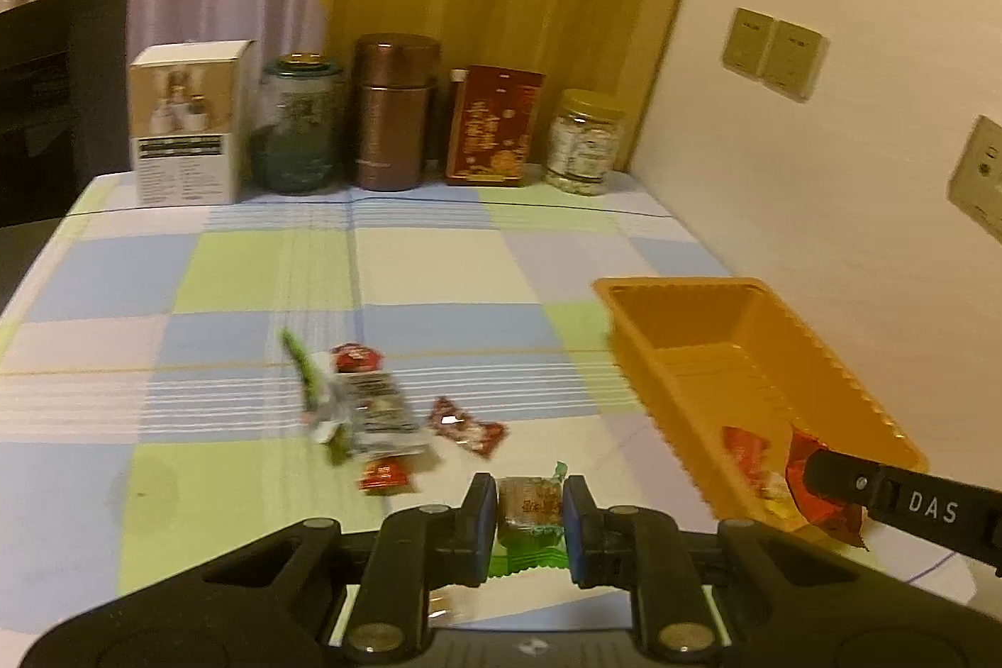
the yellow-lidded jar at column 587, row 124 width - 3.8 inches.
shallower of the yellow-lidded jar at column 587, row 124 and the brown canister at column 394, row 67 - The brown canister.
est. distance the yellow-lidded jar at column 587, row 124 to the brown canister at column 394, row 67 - 10.8 inches.
